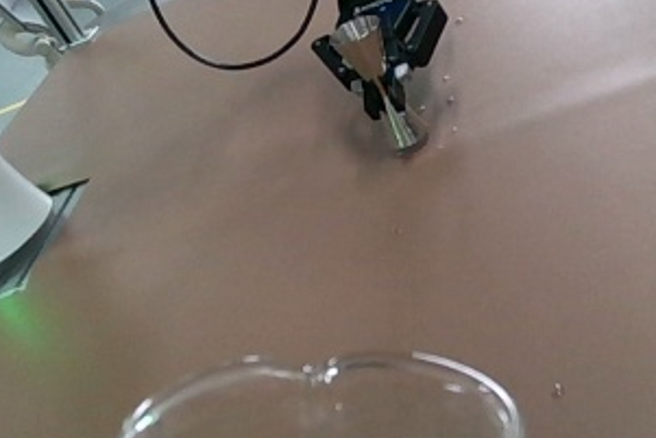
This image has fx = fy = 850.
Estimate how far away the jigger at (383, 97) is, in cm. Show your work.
Physical span ≈ 13.0 cm
Opposite edges: (350, 21), (406, 151)
Span in pixels = √((406 − 350)² + (151 − 21)²) = 142 px
Distance from the camera = focal length × physical span ÷ span in pixels = 850 × 13.0 ÷ 142 = 77.8 cm
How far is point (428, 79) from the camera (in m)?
0.876
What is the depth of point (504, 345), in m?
0.544
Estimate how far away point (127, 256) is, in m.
0.830
